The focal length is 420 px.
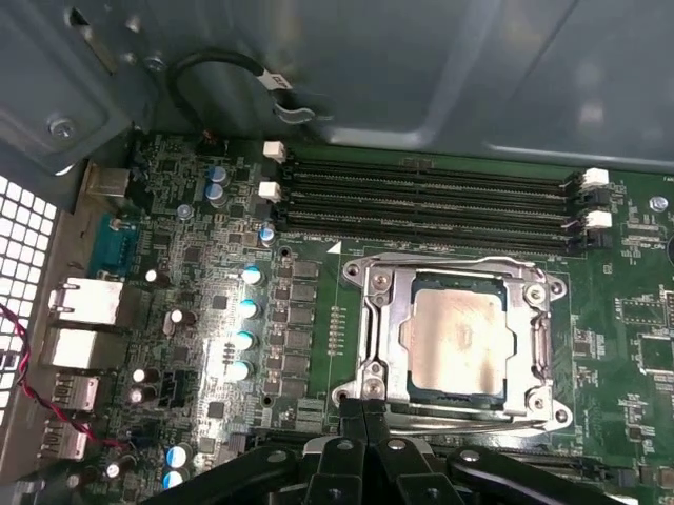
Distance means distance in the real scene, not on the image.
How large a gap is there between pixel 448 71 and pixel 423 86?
0.043 ft

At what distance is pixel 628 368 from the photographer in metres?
0.183

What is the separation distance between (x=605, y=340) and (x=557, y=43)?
0.128m

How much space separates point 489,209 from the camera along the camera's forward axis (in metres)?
0.200

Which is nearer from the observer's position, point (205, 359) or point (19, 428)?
point (19, 428)

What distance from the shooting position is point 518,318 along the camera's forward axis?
181 millimetres

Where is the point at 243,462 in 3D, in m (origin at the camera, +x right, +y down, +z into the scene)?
(-0.022, 0.050, 0.102)

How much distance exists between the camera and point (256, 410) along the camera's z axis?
17.8 cm

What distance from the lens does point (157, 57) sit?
155 mm

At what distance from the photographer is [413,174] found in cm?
20.0

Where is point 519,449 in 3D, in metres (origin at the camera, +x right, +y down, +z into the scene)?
(0.077, 0.081, 0.173)

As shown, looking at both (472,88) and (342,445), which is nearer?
(342,445)

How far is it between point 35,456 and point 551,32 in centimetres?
23.5

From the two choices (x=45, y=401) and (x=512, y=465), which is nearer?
(x=512, y=465)

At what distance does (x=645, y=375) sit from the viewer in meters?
0.183

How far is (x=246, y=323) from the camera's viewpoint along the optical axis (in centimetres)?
18.6

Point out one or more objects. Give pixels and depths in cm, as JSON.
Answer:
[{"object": "grey case wall", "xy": [421, 63], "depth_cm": 15.3}, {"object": "cpu cover", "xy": [381, 317], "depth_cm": 18.3}, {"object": "thin metal locking lever", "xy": [479, 429], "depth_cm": 17.5}]

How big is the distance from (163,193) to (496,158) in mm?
164
